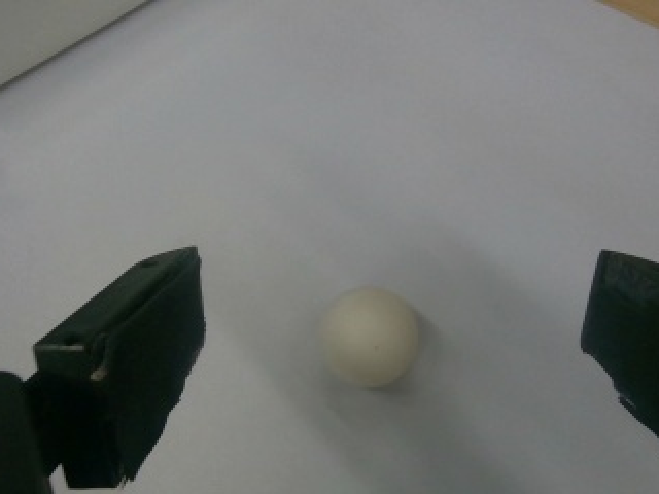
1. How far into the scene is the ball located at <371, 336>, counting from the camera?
16.6cm
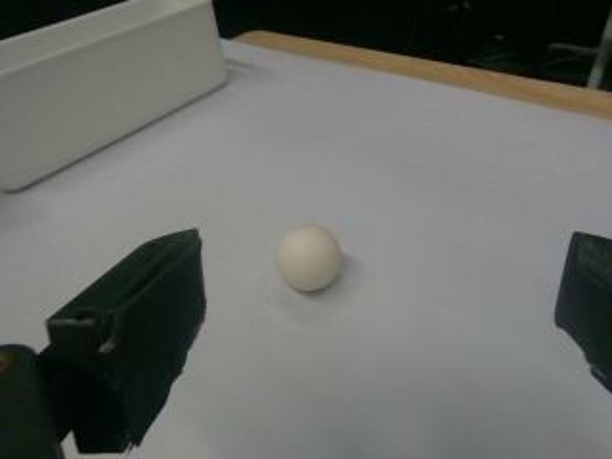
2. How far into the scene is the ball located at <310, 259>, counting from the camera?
23.3cm
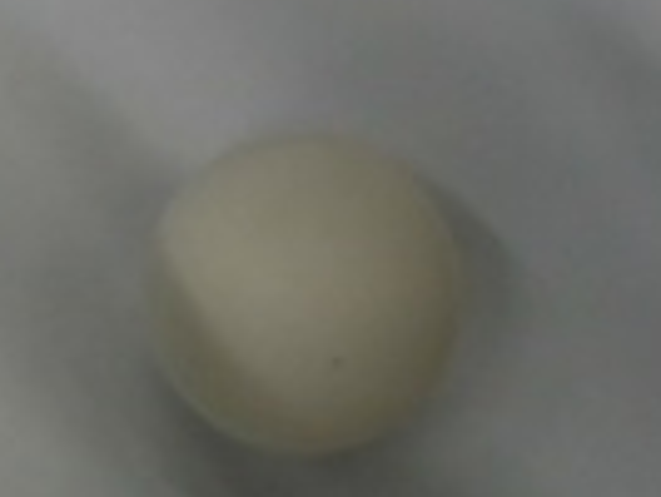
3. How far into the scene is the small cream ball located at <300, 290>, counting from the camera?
12.3cm
